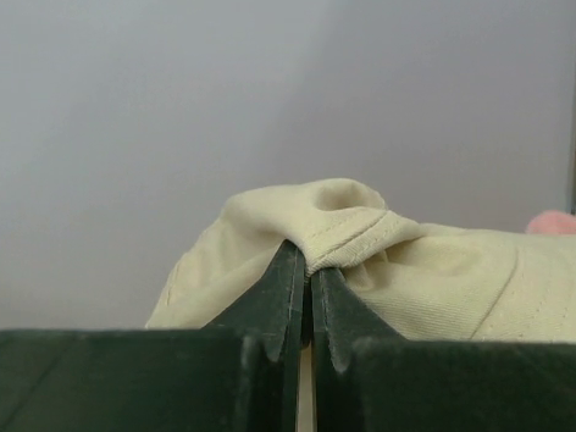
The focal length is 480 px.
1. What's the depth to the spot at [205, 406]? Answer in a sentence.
The spot at [205, 406] sits about 1.3 inches away.
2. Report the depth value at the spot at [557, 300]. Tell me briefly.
Roughly 5.0 inches.
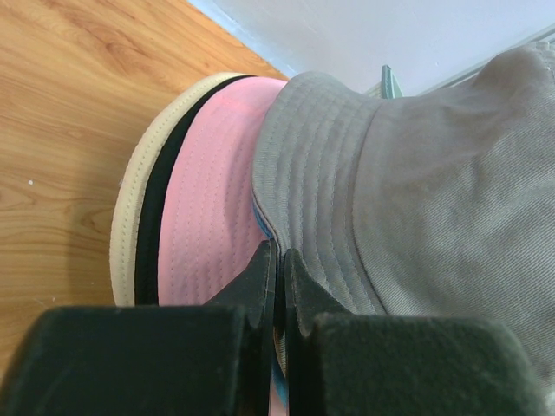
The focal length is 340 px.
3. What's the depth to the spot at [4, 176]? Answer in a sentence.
The spot at [4, 176] sits about 8.4 inches away.
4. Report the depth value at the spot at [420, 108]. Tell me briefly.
Roughly 6.8 inches.
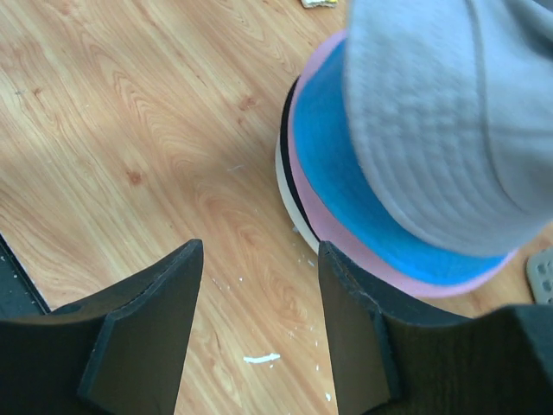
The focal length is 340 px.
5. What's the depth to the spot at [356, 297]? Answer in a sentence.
The spot at [356, 297] sits about 3.3 inches away.
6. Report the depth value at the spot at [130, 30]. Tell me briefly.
Roughly 15.9 inches.
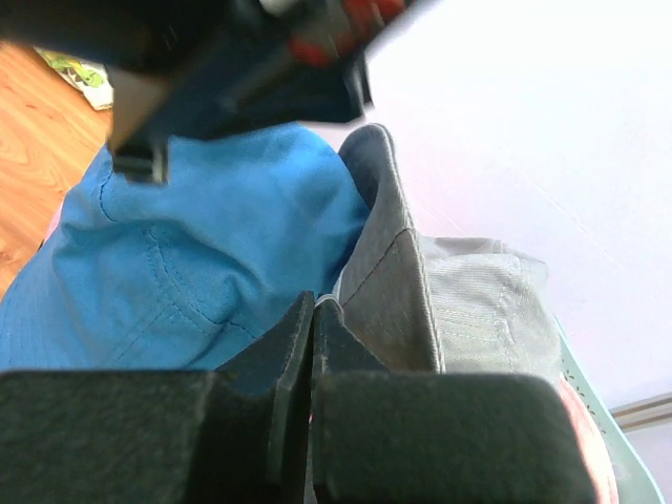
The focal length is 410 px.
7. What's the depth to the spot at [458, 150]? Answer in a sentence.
The spot at [458, 150] sits about 23.9 inches away.
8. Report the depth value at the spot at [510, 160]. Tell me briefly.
Roughly 23.0 inches.
